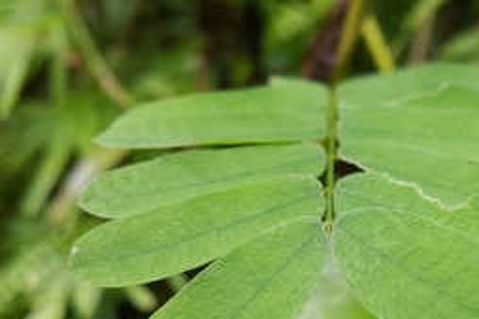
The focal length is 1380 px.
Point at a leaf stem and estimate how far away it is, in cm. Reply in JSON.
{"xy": [330, 159], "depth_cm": 22.1}
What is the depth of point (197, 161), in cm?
21.2
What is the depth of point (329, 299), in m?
0.328
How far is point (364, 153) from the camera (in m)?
0.223
